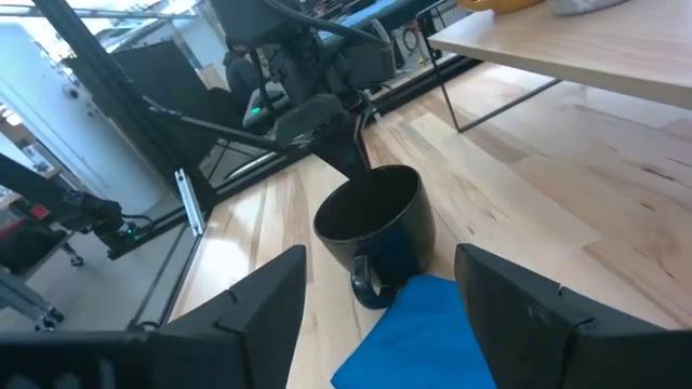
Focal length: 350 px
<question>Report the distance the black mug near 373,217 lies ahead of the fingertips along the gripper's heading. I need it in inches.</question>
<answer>10.1 in</answer>
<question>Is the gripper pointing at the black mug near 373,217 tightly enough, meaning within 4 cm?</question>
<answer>no</answer>
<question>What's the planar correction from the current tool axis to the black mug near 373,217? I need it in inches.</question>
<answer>right by 0.7 in; down by 4.0 in</answer>
